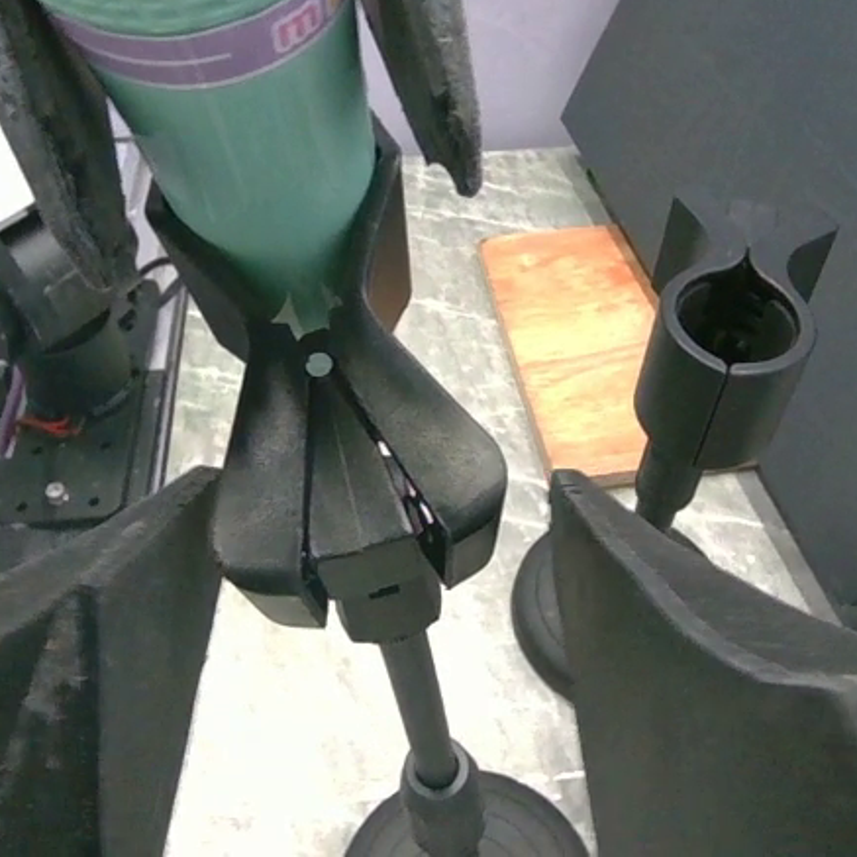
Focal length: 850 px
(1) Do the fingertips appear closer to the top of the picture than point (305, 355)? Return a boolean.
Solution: False
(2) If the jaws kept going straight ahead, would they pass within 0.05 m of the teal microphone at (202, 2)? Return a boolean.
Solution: False
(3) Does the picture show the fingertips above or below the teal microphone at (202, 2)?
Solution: Below
